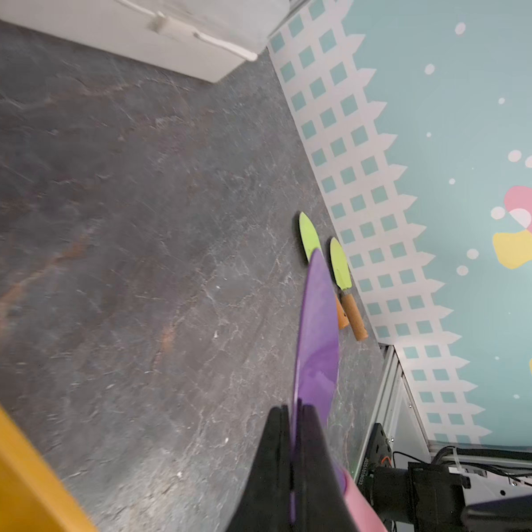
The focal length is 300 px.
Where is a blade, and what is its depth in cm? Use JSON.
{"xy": [337, 253], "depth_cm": 58.2}
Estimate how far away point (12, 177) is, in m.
0.204
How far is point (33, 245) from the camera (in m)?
0.204
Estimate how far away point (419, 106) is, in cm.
54.9
